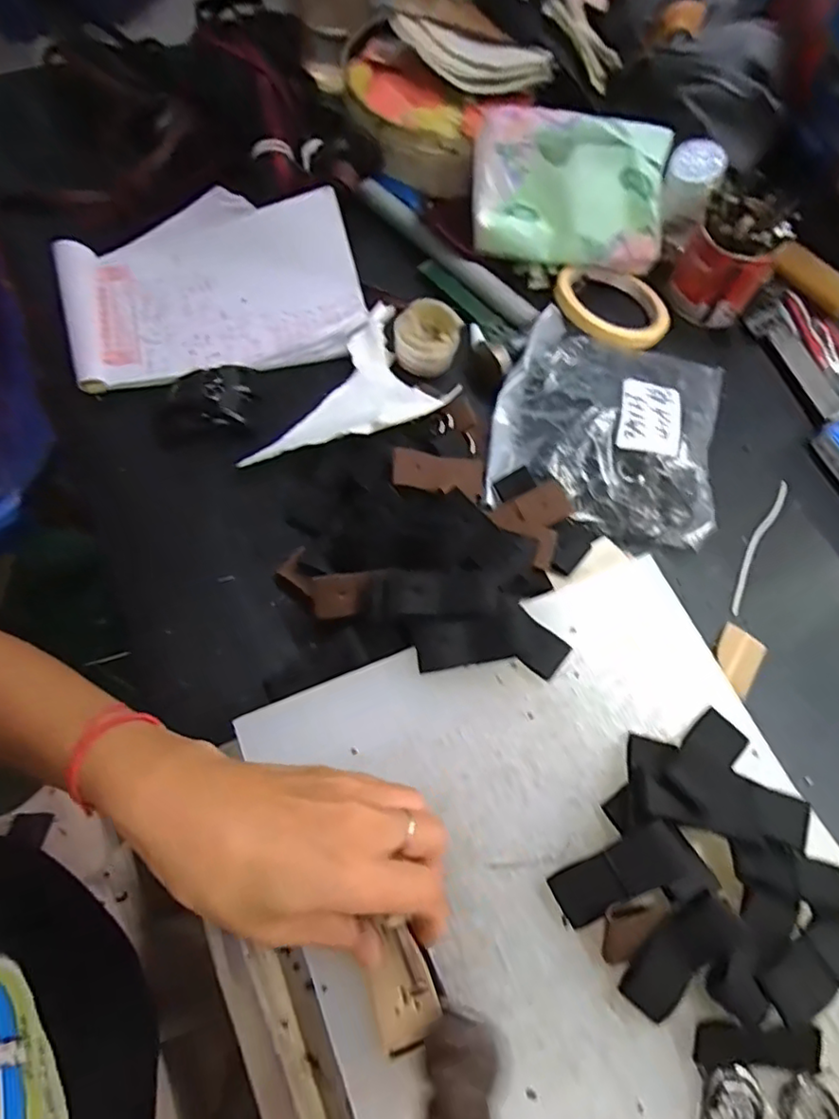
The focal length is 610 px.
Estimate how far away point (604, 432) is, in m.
0.416
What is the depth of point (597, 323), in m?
0.474
